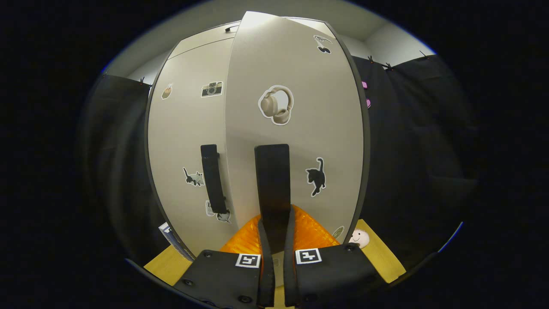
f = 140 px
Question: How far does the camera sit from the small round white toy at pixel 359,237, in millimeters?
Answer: Approximately 196 millimeters.

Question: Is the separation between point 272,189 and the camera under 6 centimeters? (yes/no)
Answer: no

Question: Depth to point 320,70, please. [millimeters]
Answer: Estimated at 102 millimeters.

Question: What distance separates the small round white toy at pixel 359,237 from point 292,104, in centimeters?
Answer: The distance is about 29.7 centimeters.

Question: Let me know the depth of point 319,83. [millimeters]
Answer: 106 millimeters, roughly.

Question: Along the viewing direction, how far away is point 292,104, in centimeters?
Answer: 11.2 centimeters.

